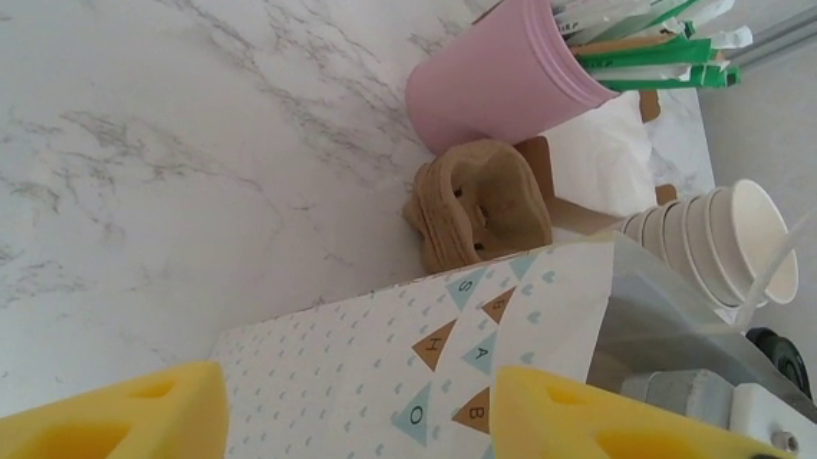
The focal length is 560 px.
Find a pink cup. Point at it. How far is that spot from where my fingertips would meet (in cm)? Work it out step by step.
Where the fingertips would meet: at (361, 394), depth ≈ 9.5 cm
Pink cup: at (509, 81), depth ≈ 41.1 cm
Ahead = object depth - fingertip depth = 41.1 - 9.5 = 31.6 cm
Right of the fingertips ≈ 11.2 cm
Down from the fingertips ≈ -13.2 cm
Distance = sqrt(ahead^2 + right^2 + down^2) = sqrt(31.6^2 + 11.2^2 + (-13.2)^2) = 36.0 cm
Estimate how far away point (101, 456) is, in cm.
7.1
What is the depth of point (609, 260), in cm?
13.1
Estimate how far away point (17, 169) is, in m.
0.32
